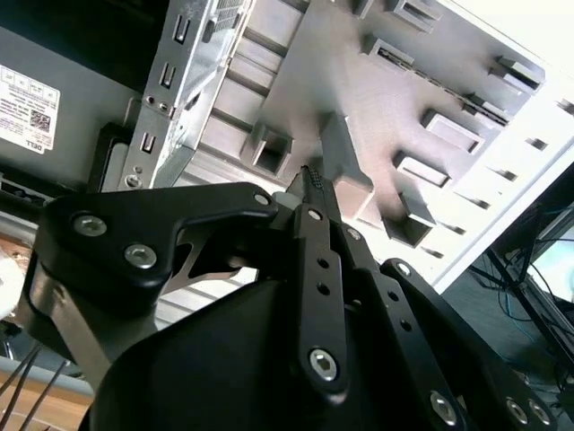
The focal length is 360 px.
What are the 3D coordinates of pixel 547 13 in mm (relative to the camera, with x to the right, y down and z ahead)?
(218, -165, 293)

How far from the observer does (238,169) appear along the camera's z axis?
1.247ft

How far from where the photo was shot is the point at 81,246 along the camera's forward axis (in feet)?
0.232

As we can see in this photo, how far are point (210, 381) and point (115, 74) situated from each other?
0.180m

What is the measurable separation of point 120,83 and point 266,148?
0.175 metres

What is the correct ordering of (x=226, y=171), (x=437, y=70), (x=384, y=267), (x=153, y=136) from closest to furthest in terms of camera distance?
1. (x=384, y=267)
2. (x=153, y=136)
3. (x=437, y=70)
4. (x=226, y=171)

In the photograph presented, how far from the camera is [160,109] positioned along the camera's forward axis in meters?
0.176

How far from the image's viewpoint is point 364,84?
1.061ft

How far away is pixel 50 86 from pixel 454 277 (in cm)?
45.4

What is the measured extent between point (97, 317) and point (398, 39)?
315 millimetres

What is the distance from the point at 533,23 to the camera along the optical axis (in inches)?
11.69

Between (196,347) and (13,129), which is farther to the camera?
(13,129)

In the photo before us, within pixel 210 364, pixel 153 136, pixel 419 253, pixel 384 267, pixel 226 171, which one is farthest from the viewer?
pixel 419 253

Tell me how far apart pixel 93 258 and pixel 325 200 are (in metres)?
0.093

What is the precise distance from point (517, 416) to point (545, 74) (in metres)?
0.344

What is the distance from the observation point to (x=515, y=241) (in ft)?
4.149

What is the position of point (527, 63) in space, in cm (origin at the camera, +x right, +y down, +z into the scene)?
(21.2, -13.1, 30.8)

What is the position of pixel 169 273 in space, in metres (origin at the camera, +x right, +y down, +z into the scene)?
(-0.025, 0.013, 0.076)

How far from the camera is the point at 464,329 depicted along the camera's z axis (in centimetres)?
10.0

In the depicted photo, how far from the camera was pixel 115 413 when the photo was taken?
0.051 meters

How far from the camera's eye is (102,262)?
0.070 meters

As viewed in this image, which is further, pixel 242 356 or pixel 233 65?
pixel 233 65

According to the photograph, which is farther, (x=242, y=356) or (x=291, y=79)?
(x=291, y=79)
